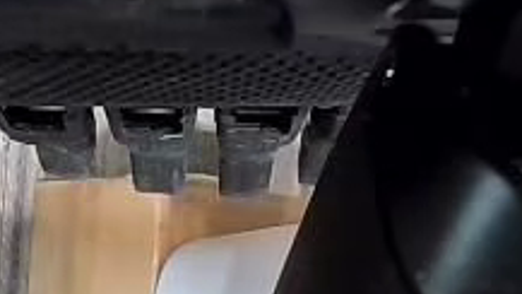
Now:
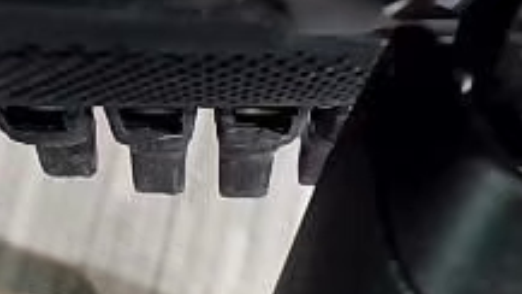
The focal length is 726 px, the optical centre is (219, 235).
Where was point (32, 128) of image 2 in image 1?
on the gripper
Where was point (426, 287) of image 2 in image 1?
on the gripper
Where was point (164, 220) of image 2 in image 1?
hidden
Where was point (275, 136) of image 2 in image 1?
on the gripper
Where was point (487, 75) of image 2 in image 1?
on the gripper
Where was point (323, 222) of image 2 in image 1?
on the gripper
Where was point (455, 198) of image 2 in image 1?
on the gripper
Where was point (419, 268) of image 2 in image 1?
on the gripper
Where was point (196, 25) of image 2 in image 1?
on the gripper
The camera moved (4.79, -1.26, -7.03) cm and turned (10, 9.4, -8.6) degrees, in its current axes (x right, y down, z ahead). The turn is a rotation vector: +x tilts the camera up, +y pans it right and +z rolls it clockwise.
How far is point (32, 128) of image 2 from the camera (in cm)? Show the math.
Match in image 1: it moves with the camera, so can't triangulate
Depth by eye ≈ 16.4 cm
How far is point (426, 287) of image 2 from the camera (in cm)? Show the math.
Match in image 1: it moves with the camera, so can't triangulate
Depth by eye ≈ 6.5 cm
